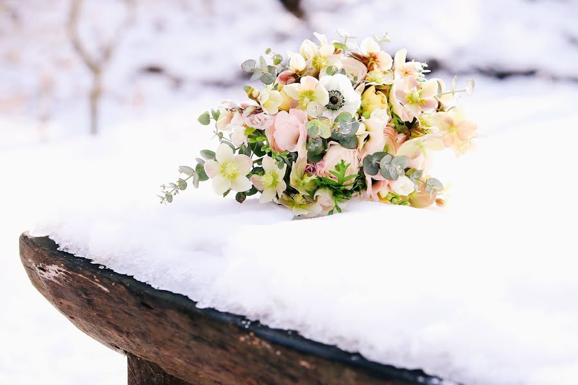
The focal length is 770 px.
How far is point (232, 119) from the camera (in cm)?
106.6
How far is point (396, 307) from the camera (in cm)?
74.9
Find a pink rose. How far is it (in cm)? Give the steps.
Position in the image: (288, 131)
Opposite edges: (284, 150), (293, 108)
Apparent size = sqrt((293 - 284)^2 + (150 - 108)^2) = 43 px
Physical size ≈ 5.6 cm
Distance = focal length * physical size / apparent size = 770 * 5.6 / 43 = 100.3 cm
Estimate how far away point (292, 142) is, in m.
1.022
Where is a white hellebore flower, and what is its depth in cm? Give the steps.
Position in the image: (228, 171)
Opposite edges: (215, 151), (243, 190)
Apparent size = sqrt((243 - 215)^2 + (190 - 151)^2) = 48 px
Physical size ≈ 6.4 cm
Distance = focal length * physical size / apparent size = 770 * 6.4 / 48 = 102.7 cm
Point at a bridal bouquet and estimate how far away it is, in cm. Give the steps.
Position in the image: (333, 131)
Opposite edges: (164, 185), (459, 110)
Apparent size = sqrt((459 - 164)^2 + (185 - 110)^2) = 304 px
Physical size ≈ 40.9 cm
Distance = focal length * physical size / apparent size = 770 * 40.9 / 304 = 103.6 cm
